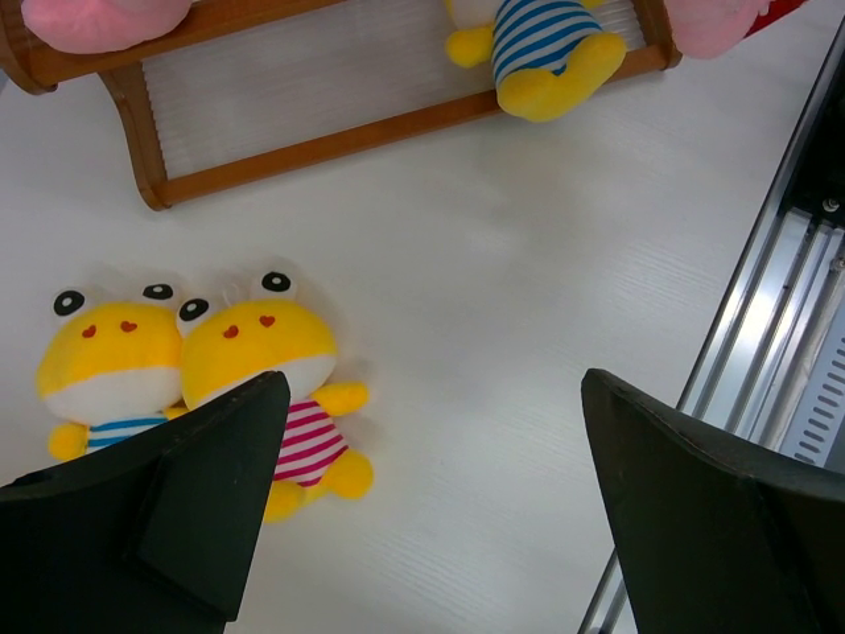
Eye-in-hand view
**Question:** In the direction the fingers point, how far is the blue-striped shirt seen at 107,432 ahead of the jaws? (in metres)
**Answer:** 0.103 metres

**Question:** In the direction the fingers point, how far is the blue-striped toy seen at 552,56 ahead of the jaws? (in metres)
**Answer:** 0.319 metres

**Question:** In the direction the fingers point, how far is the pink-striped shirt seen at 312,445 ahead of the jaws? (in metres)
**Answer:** 0.098 metres

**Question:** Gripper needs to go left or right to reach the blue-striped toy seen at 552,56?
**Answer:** right

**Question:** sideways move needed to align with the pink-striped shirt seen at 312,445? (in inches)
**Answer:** left by 3.6 inches

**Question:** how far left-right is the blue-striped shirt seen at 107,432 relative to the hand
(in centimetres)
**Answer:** left by 25.1 centimetres

